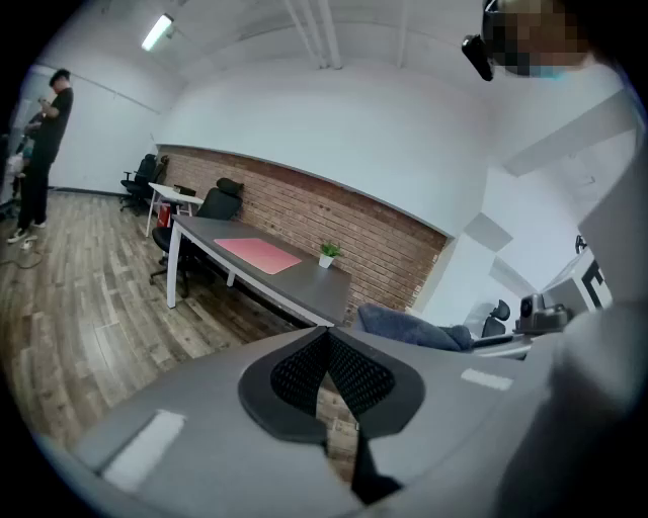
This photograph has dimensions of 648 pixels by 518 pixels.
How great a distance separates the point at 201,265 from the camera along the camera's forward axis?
1610 mm

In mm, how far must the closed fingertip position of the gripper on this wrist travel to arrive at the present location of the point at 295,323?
1551

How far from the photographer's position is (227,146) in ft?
4.50

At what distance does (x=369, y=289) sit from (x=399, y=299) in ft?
0.98

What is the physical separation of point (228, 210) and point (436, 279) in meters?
2.03

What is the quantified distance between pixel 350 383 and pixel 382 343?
0.03 m

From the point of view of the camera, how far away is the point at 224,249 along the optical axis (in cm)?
68.3

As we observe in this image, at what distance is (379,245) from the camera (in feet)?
4.20

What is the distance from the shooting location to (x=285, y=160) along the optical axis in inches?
48.94

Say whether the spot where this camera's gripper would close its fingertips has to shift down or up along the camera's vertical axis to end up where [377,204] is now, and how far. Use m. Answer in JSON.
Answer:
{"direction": "up", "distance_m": 0.492}

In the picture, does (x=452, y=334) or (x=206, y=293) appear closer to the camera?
(x=452, y=334)

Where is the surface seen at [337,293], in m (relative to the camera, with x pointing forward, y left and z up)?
(0.803, -0.062, -0.209)

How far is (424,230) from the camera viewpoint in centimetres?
118.9

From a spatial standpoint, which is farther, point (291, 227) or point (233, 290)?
point (233, 290)

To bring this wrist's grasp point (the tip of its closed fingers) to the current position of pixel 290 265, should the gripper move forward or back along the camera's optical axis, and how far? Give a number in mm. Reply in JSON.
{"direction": "forward", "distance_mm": 784}

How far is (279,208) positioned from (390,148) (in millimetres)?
1136

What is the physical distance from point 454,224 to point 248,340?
192.3 centimetres

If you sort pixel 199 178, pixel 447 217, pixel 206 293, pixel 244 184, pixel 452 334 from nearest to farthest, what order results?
pixel 452 334
pixel 447 217
pixel 206 293
pixel 244 184
pixel 199 178

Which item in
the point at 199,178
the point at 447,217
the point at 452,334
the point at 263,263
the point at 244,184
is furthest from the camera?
the point at 199,178

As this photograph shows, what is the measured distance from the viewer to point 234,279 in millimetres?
1563

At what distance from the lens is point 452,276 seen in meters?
0.99

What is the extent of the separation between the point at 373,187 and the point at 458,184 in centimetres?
74.3

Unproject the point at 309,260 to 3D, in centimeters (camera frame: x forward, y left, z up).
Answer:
(118.0, 13.2, -4.2)

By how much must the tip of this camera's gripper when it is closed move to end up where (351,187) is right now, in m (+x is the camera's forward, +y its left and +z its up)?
(1.055, -0.199, 0.601)

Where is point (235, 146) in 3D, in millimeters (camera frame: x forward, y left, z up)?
(1346, 1018, 1226)

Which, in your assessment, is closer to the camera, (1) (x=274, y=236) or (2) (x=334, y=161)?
(2) (x=334, y=161)

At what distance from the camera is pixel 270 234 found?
1466 mm
